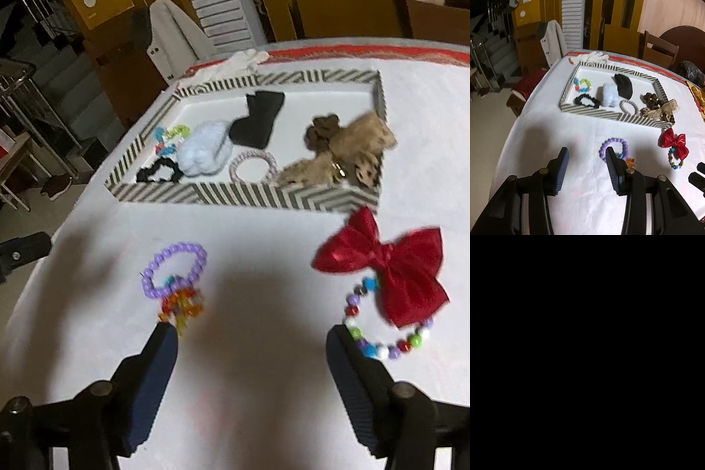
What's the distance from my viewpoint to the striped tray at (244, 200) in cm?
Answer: 29.9 centimetres.
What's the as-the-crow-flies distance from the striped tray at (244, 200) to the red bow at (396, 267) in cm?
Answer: 15.9 centimetres.
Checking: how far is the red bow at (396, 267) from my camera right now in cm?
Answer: 20.1 centimetres.
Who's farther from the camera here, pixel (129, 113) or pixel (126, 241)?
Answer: Pixel (129, 113).
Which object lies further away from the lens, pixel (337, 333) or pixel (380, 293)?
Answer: Pixel (380, 293).
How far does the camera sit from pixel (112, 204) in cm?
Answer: 40.1 centimetres.
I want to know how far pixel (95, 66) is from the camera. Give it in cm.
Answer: 101.0 centimetres.
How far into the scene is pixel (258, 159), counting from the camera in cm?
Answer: 34.6 centimetres.
